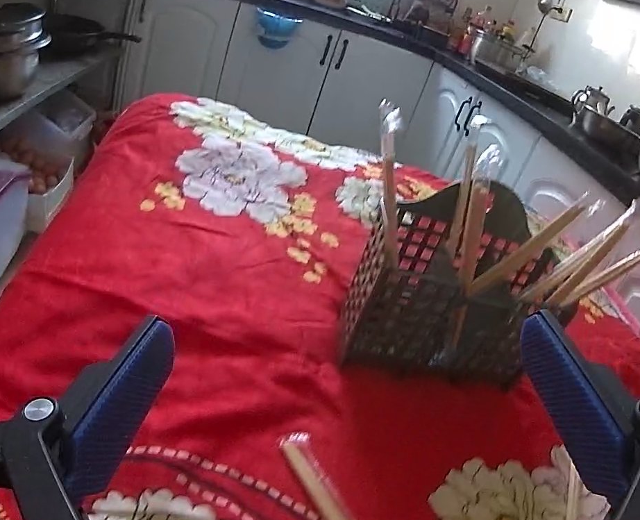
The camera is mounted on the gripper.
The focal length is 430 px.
Operator: Estimate the real-world distance between point (200, 443) and point (389, 296). Answer in cm. No need to be exact. Tell me briefly.
Robot: Close to 17 cm.
Operator: Work out how far point (74, 71) is from point (26, 374). Answer in cm. No need to be exact. Tell me briefly.
Robot: About 118 cm.
Operator: Given 80 cm, is point (520, 51) nearer the camera than that? Answer yes or no.
Robot: No
Operator: distance camera point (200, 443)
Answer in cm. No need to be exact. Answer in a sentence.
Robot: It's about 25 cm away.
Operator: What depth would a depth sensor at the camera report for point (74, 71)? Answer in cm. No need to be exact. Tell me briefly.
Robot: Roughly 106 cm from the viewpoint.
Operator: depth of point (26, 374)
Answer in cm. No need to be exact. Tell me briefly.
Robot: 23 cm from the camera.
Operator: What's the range from the camera to point (389, 296)? Answer in cm. No need to be exact. Answer in a sentence.
Robot: Point (389, 296) sits about 30 cm away.
